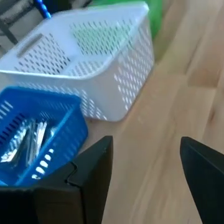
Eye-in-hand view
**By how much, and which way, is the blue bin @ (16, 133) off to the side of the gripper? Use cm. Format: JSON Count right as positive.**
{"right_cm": -17.8}

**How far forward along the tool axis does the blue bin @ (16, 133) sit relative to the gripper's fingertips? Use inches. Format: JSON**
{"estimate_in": 6.8}

